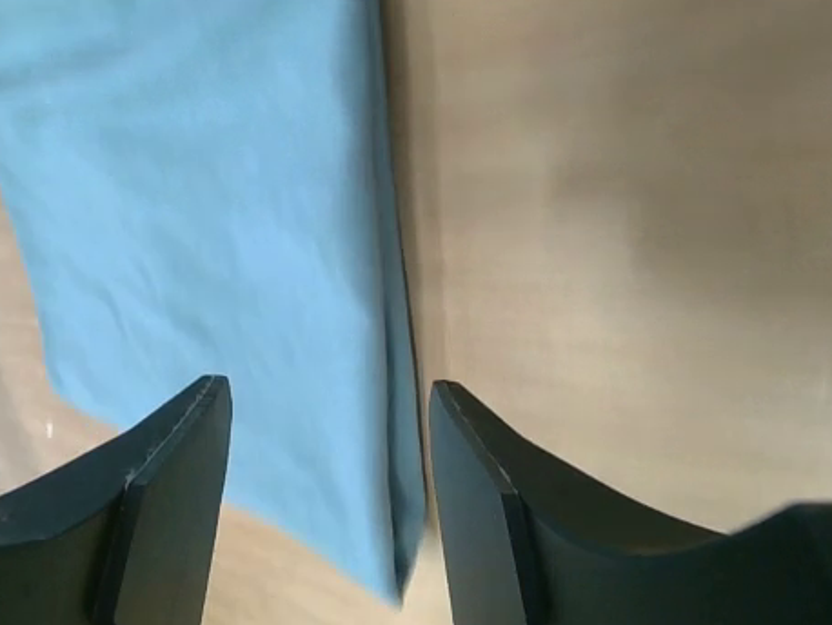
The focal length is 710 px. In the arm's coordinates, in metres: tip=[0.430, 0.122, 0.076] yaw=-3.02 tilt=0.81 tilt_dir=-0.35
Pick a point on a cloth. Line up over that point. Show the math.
Cloth: pixel (157, 39)
Spot straight below the gripper: (487, 287)
Error right in the picture ≈ -0.114 m
Error up in the picture ≈ 0.050 m
Picture right, in the arm's axes = (cos(yaw), sin(yaw)) = (cos(-3.02), sin(-3.02)) = (-0.993, -0.121)
Picture up, in the arm's axes = (-sin(yaw), cos(yaw)) = (0.121, -0.993)
Move = error right × picture right + error up × picture up = -0.114 × (-0.993, -0.121) + 0.050 × (0.121, -0.993) = (0.119, -0.036) m
Target = tip + move = (0.430, 0.122) + (0.119, -0.036) = (0.549, 0.086) m
Distance to move = √(0.119² + (-0.036)²) = 0.124 m
Lined up to begin with (within 0.02 m)? 0.124 ≥ 0.02, so no
